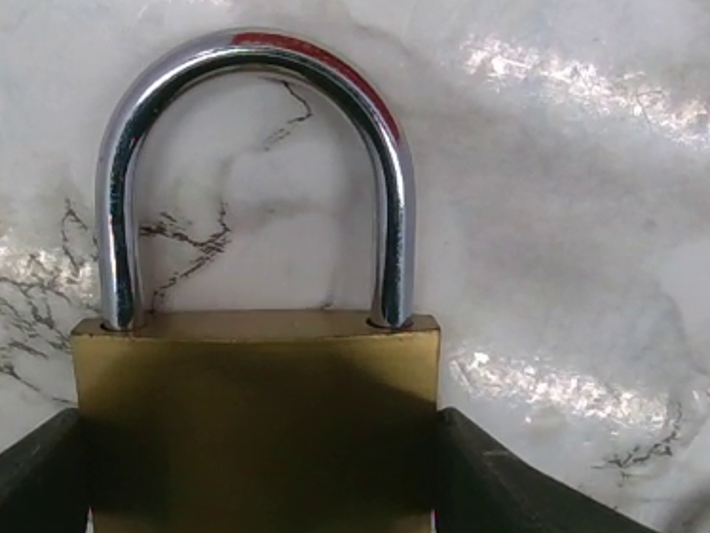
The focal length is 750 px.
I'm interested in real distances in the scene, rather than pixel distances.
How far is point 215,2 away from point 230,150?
2.5 centimetres

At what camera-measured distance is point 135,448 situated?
13.4cm

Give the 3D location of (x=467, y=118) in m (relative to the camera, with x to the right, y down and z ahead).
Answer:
(0.020, -0.026, 0.138)

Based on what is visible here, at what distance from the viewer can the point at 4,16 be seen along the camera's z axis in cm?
12.7

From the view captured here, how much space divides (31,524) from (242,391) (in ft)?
0.142

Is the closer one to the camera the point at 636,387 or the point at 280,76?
the point at 280,76

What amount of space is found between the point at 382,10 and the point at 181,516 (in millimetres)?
99

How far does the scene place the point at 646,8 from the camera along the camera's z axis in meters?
0.137

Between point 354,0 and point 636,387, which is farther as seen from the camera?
point 636,387

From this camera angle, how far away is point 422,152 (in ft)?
0.457

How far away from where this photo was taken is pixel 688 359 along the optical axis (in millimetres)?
154

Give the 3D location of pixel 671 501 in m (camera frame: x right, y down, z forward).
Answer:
(0.069, 0.051, 0.163)

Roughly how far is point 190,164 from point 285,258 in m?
0.025

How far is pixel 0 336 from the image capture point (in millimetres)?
140

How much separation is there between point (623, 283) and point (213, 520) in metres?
0.092

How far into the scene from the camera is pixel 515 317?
149 mm

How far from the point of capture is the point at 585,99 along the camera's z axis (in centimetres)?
14.0

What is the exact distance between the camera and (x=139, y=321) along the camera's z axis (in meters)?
0.136

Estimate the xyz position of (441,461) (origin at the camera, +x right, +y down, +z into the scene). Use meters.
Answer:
(0.015, 0.035, 0.132)

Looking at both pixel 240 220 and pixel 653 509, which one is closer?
pixel 240 220
